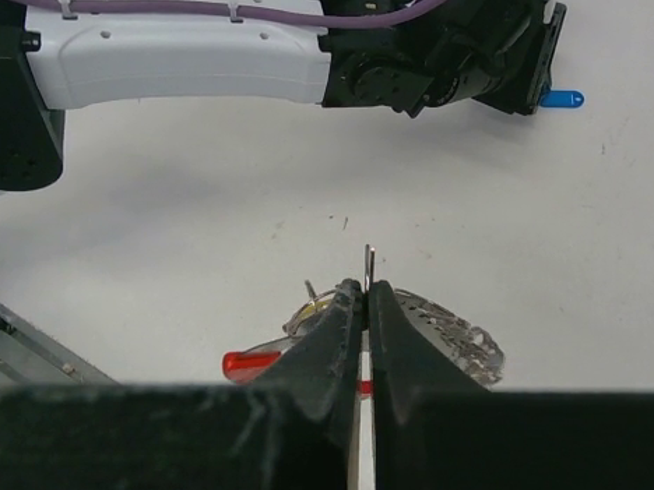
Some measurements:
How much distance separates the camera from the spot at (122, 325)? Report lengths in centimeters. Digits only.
54.1
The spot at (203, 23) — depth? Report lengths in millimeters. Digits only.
347
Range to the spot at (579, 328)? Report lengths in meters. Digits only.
0.447
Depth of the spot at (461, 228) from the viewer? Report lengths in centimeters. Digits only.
50.9
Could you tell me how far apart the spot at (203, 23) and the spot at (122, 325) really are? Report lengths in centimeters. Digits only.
31.5
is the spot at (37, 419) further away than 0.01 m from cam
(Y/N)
Y
